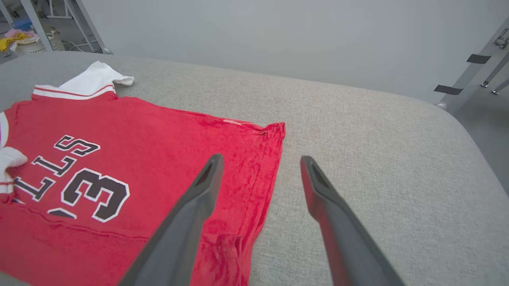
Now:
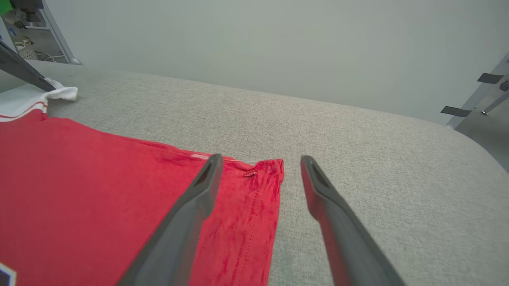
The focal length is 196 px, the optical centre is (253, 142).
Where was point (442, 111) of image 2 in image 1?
[435, 89]
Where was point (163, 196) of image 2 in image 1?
[208, 145]
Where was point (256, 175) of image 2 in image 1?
[266, 133]
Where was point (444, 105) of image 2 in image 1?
[437, 83]
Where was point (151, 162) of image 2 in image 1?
[197, 125]
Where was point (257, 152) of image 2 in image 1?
[267, 119]
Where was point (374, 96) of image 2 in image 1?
[372, 76]
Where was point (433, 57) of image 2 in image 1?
[424, 41]
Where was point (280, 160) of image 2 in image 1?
[283, 123]
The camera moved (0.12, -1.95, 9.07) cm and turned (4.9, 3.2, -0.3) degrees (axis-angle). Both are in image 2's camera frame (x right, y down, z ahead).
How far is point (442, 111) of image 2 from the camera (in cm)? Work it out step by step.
Same point in image 1: (435, 89)
Lens distortion: too large to triangulate
Depth: about 47.5 cm
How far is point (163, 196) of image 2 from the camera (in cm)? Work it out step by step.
Same point in image 1: (208, 145)
Lens distortion: small
Corrected for the turn = (208, 145) rotated by (-4.9, -3.2, 0.3) degrees = (196, 162)
Disparity in y = 162 - 196 = -34 px
Pixels from centre = 162 - 142 = 20 px
Depth = (focal length * move down - pixels from centre * move ahead) / disparity = (196 * (-1.95) - 20 * 9.07) / (-34) = (-382.2 - 181.4) / (-34) = -563.6 / (-34) = 16.6 cm
